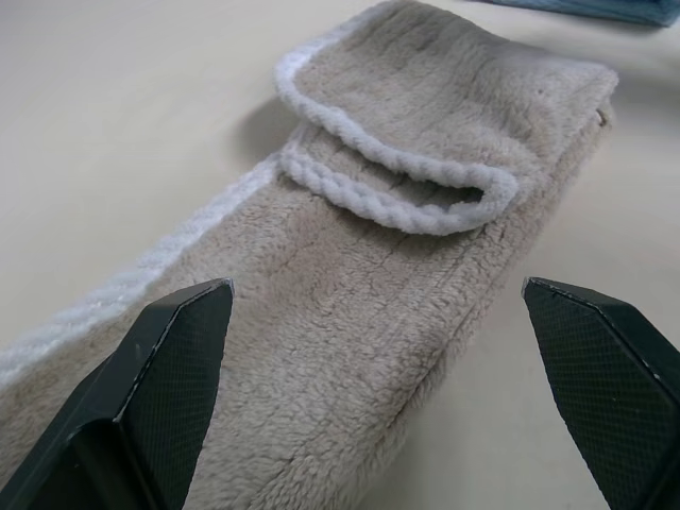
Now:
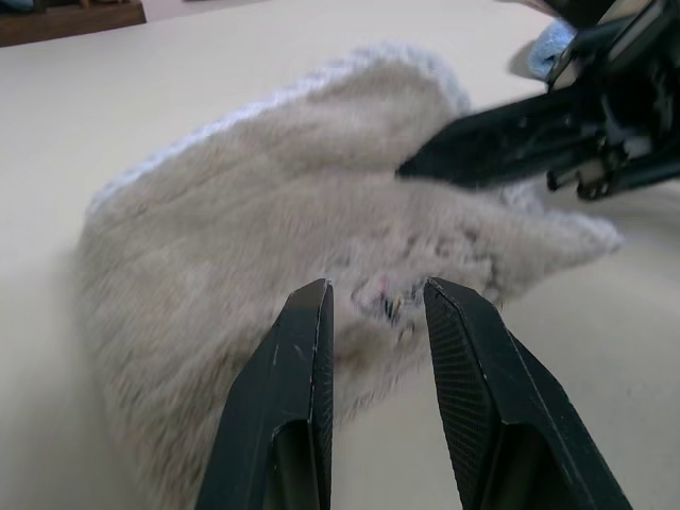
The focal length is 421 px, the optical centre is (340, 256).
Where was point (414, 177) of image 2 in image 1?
moved
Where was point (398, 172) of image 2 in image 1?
moved
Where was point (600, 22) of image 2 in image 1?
out of view
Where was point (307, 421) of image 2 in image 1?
on the gripper
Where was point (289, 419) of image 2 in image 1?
on the gripper
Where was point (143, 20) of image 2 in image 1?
out of view
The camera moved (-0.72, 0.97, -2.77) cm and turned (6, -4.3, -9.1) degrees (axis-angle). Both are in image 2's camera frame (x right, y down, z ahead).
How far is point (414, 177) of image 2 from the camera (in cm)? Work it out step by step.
Same point in image 1: it moved, so can't triangulate
Depth ~ 14.7 cm
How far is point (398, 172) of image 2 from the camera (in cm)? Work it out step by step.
Same point in image 1: it moved, so can't triangulate
Depth ~ 14.8 cm
